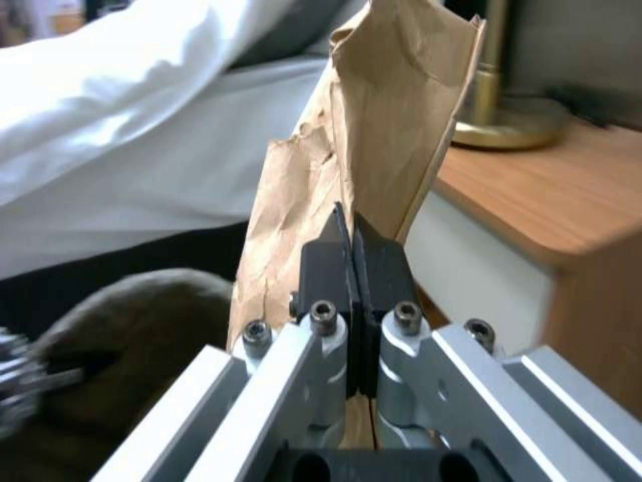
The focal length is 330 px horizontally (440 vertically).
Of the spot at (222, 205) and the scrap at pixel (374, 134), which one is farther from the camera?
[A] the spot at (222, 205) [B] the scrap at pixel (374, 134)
[A] the spot at (222, 205)
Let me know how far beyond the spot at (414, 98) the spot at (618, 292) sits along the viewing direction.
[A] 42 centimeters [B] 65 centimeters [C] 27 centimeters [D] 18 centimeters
[D] 18 centimeters
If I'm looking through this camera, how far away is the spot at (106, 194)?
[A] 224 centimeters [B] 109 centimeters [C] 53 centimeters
[C] 53 centimeters
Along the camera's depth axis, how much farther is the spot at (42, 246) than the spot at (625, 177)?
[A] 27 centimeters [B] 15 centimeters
[B] 15 centimeters
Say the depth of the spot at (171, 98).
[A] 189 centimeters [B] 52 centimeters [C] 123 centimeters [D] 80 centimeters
[B] 52 centimeters
